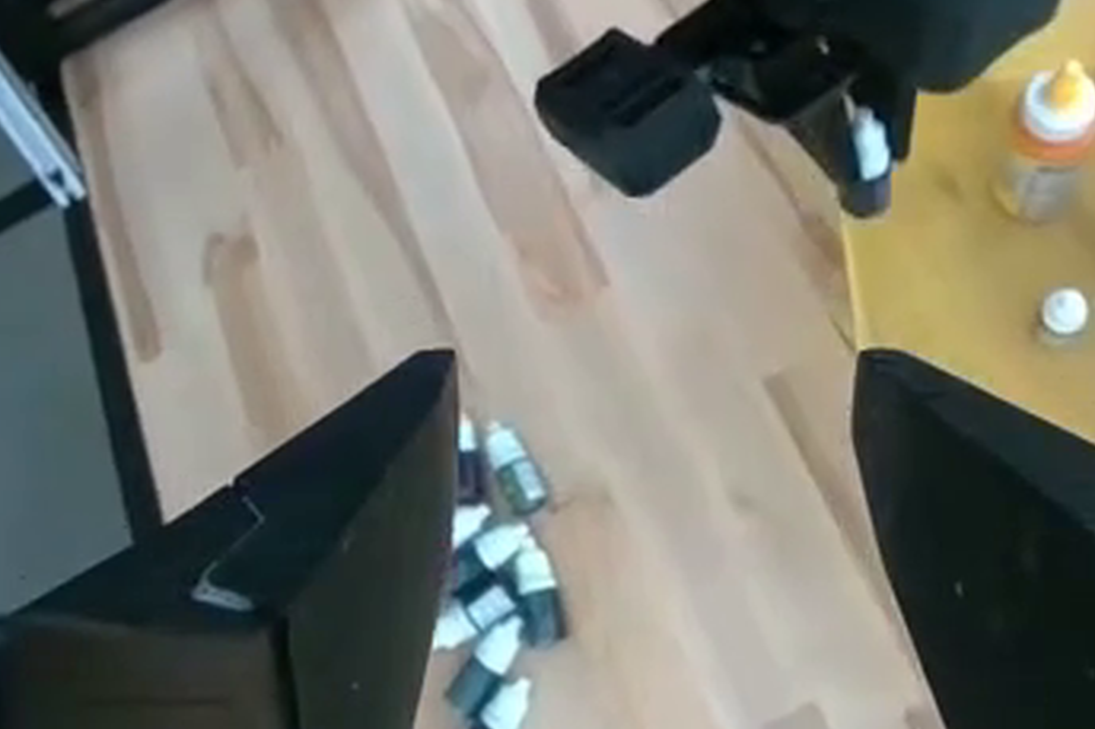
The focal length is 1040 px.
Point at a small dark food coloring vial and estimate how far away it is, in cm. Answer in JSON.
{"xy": [482, 670], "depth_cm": 46.7}
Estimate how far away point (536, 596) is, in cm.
47.3
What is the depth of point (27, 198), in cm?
176.3
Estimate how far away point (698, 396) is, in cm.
50.3
